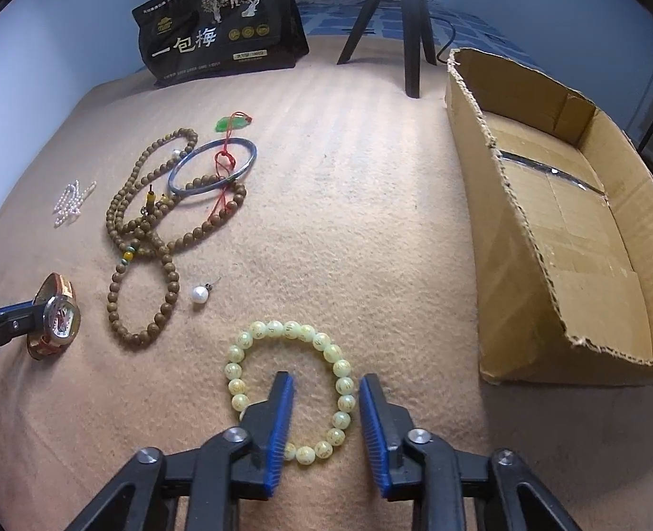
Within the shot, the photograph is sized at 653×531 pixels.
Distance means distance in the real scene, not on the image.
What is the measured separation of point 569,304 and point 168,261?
230 millimetres

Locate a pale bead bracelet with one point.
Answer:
(345,385)

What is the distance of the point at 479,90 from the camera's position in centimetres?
21.1

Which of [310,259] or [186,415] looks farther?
[310,259]

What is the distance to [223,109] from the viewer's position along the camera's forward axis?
0.833 ft

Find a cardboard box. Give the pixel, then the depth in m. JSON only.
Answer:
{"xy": [571, 259], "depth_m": 0.135}

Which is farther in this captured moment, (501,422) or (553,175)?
(553,175)

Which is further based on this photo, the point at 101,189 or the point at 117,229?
the point at 101,189

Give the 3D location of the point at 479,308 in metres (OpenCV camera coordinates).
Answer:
(0.073, 0.019, 0.124)

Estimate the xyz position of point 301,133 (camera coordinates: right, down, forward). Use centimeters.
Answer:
(-1.9, -10.4, 21.3)

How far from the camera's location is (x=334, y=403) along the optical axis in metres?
0.114

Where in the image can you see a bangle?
(212, 174)

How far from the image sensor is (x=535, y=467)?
87 mm

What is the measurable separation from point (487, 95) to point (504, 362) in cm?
24.9

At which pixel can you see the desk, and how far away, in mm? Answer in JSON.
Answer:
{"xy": [368, 210], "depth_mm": 165}

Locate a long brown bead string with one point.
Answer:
(149, 239)

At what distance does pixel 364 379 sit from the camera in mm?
110

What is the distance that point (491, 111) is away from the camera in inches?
8.82

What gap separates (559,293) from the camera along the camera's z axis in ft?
0.405

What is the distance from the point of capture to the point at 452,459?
0.058 meters

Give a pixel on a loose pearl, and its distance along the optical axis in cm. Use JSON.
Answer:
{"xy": [200, 294], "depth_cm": 13.8}

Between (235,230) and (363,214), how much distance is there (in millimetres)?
74

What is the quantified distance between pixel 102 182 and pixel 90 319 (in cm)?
15.5
